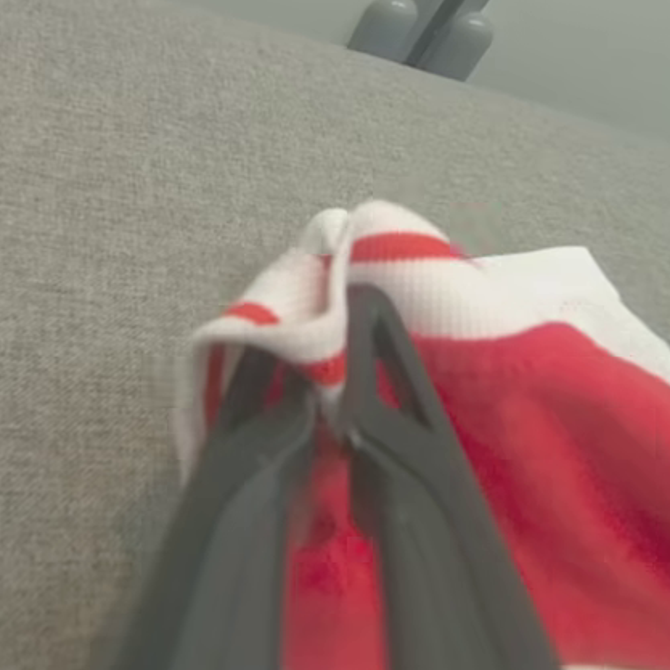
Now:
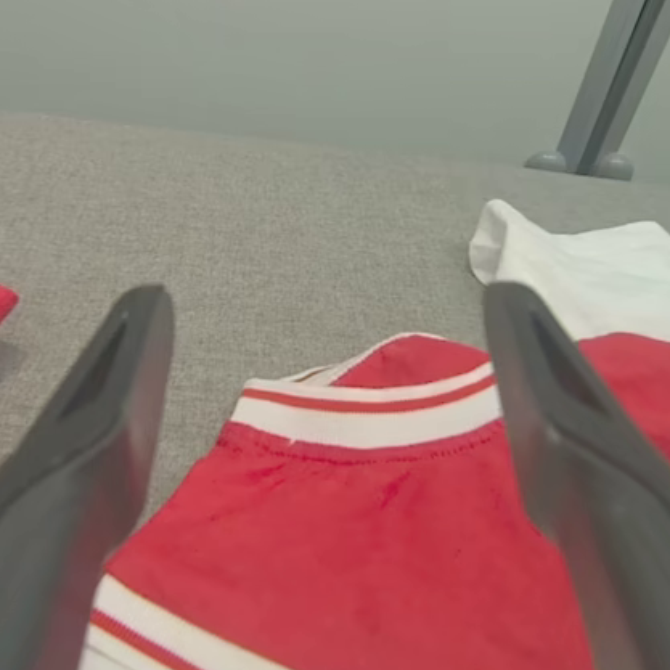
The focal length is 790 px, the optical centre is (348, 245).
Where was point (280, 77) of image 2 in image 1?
out of view
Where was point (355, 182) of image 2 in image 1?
[85, 86]
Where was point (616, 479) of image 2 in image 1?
on the gripper
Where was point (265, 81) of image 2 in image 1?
out of view
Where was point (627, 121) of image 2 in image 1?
out of view
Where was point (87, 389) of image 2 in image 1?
on the gripper
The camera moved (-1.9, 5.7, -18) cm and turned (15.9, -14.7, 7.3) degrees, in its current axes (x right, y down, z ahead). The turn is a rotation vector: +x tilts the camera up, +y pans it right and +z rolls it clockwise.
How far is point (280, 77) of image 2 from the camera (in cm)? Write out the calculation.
Match in image 1: out of view, so can't triangulate
Depth ≈ 69.4 cm
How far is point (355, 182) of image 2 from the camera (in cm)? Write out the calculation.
Match in image 1: (85, 86)
Lens distortion: small
With the camera's turn undone = (85, 86) rotated by (-15.9, 14.7, -7.3) degrees = (296, 330)
Disparity in y = 330 - 182 = 148 px
Pixels from centre = 330 - 245 = 85 px
Depth = (focal length × move down - pixels from centre × move ahead) / disparity = (790 × 5.7 - 85 × (-18)) / 148 = (4503 - (-1530)) / 148 = 6033 / 148 = 40.8 cm
